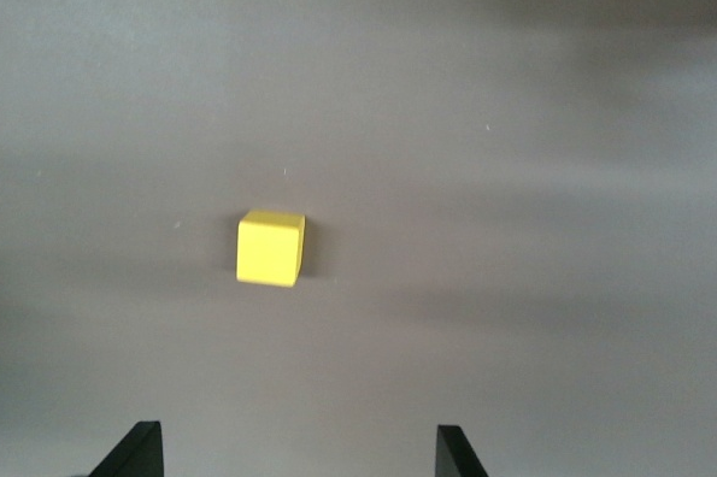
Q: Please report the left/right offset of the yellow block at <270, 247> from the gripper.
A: 39 mm to the left, more or less.
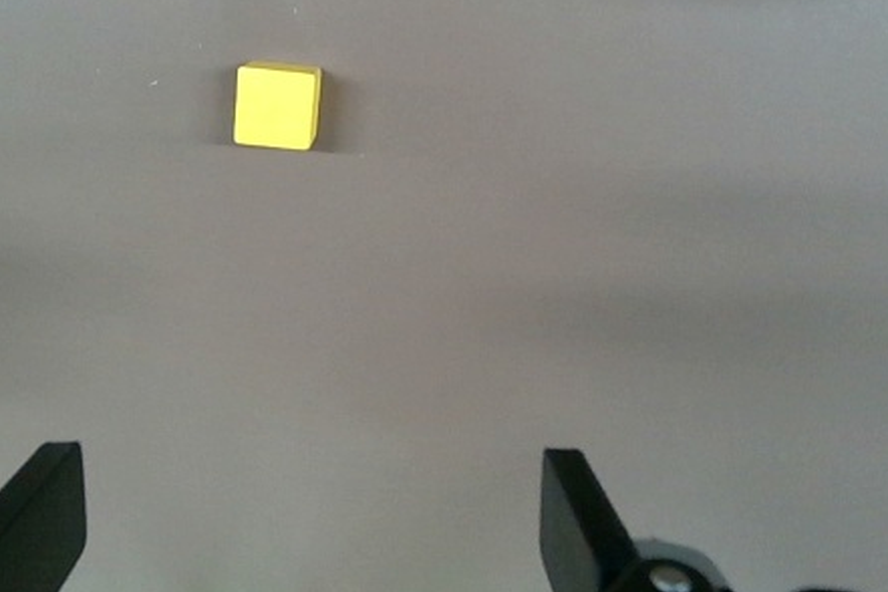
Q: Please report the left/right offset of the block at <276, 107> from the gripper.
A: 46 mm to the left, more or less.
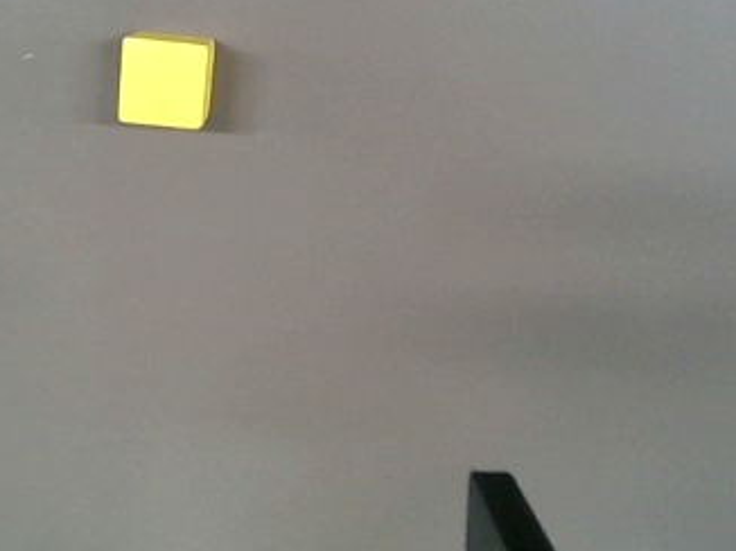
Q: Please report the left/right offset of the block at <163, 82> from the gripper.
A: 51 mm to the left, more or less.
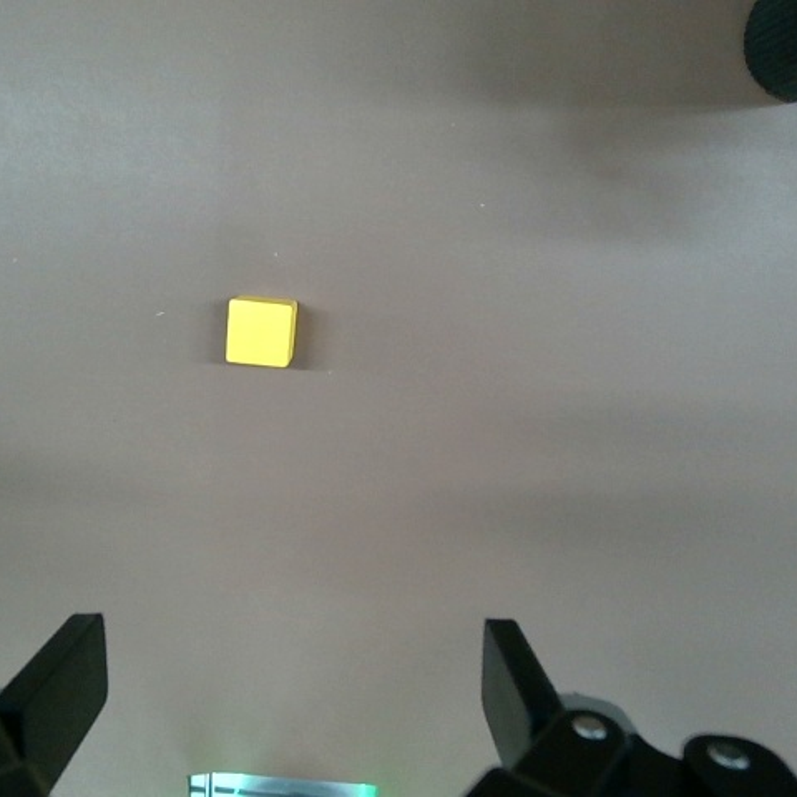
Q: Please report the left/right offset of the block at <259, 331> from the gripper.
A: 51 mm to the left, more or less.
